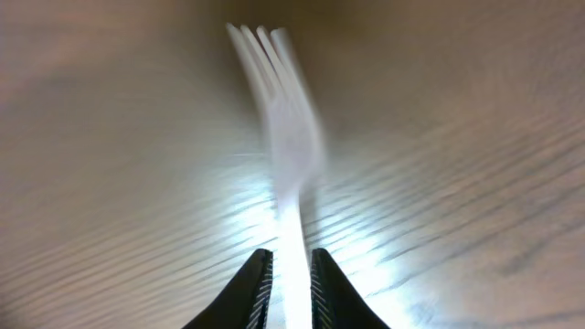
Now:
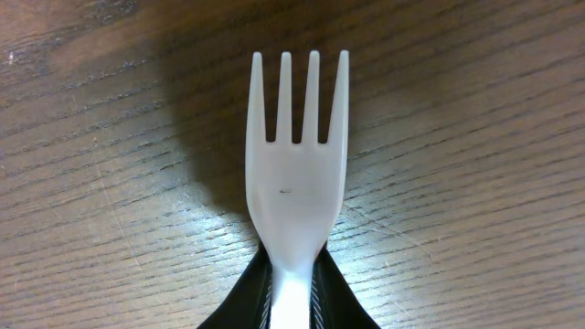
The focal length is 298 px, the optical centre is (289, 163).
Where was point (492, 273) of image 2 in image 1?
[358, 182]
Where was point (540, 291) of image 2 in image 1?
[400, 193]
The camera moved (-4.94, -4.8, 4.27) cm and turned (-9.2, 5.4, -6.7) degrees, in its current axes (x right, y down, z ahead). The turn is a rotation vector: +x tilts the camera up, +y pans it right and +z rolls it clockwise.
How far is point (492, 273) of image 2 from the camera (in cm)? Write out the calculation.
Same point in image 1: (358, 182)
Lens distortion: small
Without the rotation = (358, 182) rotated by (9.2, -5.4, 6.7) degrees = (329, 140)
Disparity in x = 329 - 492 = -163 px
Pixels from centre = 329 - 289 = 40 px
Depth = (focal length × move right - pixels from centre × move ahead) / disparity = (298 × (-4.94) - 40 × 4.27) / (-163) = (-1472.12 - 170.8) / (-163) = -1642.92 / (-163) = 10.1 cm
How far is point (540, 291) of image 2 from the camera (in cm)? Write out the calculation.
Same point in image 1: (400, 193)
Lens distortion: small
Without the rotation = (400, 193) rotated by (9.2, -5.4, 6.7) degrees = (367, 156)
Disparity in x = 367 - 540 = -173 px
Pixels from centre = 367 - 289 = 78 px
Depth = (focal length × move right - pixels from centre × move ahead) / disparity = (298 × (-4.94) - 78 × 4.27) / (-173) = (-1472.12 - 333.06) / (-173) = -1805.18 / (-173) = 10.4 cm
